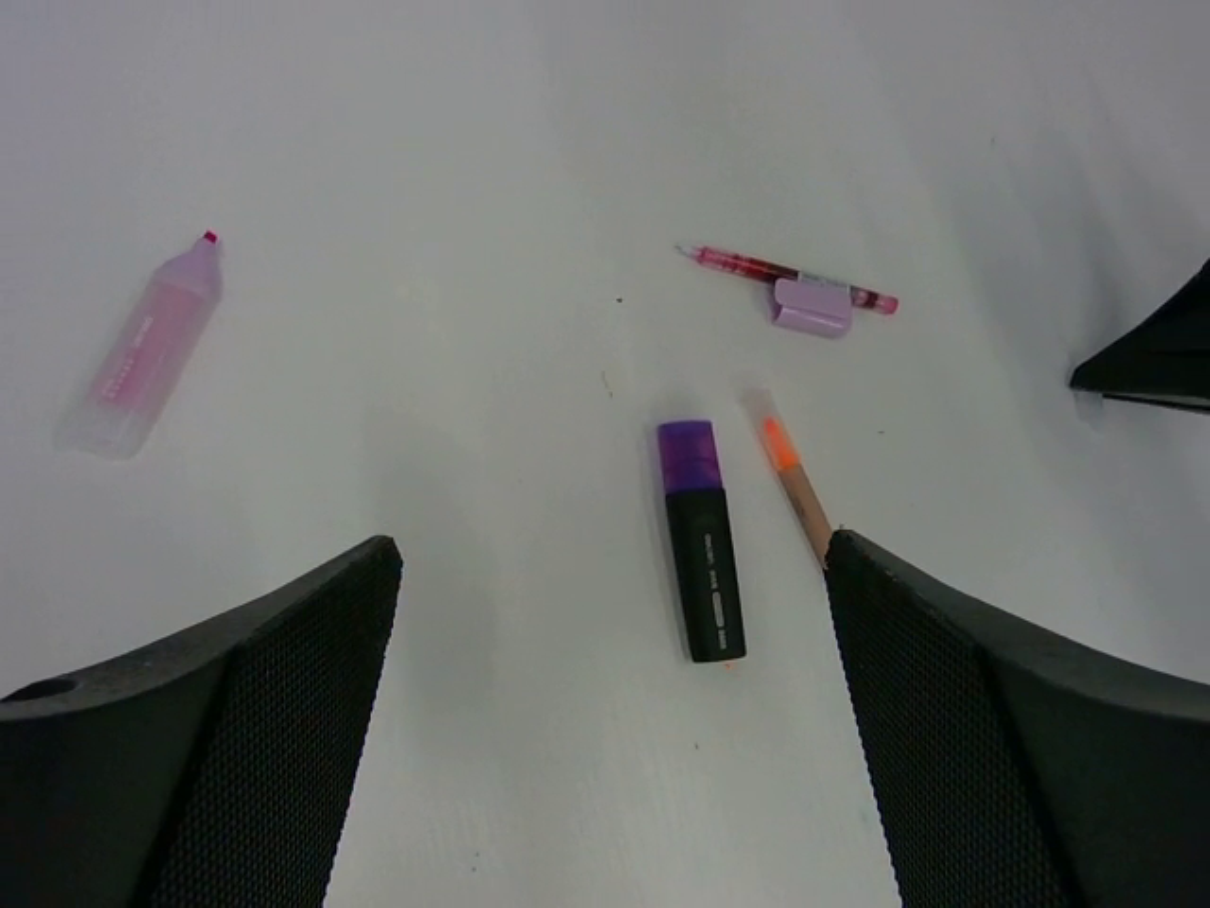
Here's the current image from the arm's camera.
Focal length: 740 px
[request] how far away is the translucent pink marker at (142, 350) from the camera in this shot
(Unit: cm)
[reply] about 29.0 centimeters
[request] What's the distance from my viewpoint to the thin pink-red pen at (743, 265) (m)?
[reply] about 0.377 meters
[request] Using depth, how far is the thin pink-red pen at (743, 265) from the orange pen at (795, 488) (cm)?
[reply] about 11.8 centimeters
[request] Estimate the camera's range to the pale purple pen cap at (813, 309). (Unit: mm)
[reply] about 368 millimeters
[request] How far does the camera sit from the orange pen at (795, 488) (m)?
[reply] about 0.344 meters
